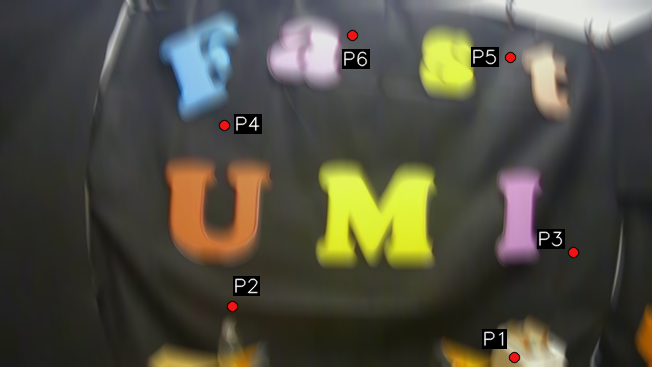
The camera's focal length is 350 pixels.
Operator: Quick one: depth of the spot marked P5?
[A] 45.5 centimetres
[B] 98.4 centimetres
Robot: [B]
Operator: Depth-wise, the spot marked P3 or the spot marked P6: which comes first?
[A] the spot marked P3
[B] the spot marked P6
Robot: [A]
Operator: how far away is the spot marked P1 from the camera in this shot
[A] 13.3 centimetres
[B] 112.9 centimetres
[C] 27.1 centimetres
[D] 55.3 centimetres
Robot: [D]
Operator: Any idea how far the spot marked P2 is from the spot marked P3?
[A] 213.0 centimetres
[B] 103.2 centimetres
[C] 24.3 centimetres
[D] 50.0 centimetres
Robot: [B]
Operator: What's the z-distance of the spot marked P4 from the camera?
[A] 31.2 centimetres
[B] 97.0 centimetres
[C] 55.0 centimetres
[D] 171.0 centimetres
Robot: [B]
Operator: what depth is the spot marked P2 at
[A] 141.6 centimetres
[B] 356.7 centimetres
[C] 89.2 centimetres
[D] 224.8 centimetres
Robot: [C]
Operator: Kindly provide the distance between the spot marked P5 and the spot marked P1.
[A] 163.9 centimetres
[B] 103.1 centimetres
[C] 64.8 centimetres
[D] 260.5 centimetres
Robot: [B]
